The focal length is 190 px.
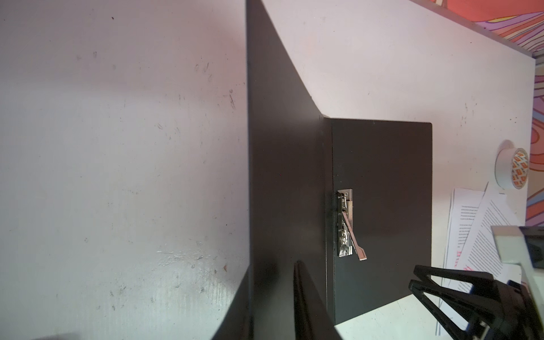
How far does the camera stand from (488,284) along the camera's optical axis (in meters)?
0.226

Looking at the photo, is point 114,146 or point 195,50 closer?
point 114,146

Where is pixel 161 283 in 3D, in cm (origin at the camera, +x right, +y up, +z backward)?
(-12.8, -12.5, -21.8)

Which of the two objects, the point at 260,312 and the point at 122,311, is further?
the point at 122,311

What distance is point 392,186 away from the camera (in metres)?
0.339

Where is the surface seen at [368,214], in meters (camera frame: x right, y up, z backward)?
(0.161, -0.075, -0.322)

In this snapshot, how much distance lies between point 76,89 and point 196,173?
5.29 inches

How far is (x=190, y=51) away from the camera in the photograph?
220 millimetres

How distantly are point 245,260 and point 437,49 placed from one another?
0.501m

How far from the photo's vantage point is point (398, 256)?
351 millimetres

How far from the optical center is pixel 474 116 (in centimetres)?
42.0

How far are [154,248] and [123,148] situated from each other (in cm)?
10.8

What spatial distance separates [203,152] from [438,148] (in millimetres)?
442

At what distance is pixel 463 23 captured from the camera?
408 millimetres

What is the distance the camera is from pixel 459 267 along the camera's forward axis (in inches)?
16.53

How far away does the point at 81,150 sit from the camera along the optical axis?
0.189 m

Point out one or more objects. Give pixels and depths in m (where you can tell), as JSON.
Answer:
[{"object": "tape roll", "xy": [512, 168]}, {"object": "files", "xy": [476, 224], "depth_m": 0.438}, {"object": "metal spine clip", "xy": [346, 227], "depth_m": 0.303}]

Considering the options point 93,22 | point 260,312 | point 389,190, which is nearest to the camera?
point 260,312
